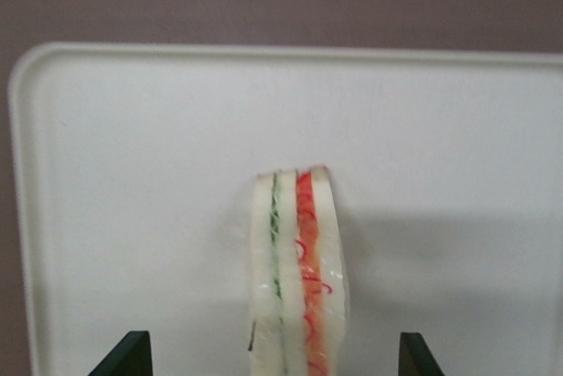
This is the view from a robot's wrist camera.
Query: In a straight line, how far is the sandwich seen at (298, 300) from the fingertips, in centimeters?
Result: About 5.8cm from the sandwich seen at (298, 300).
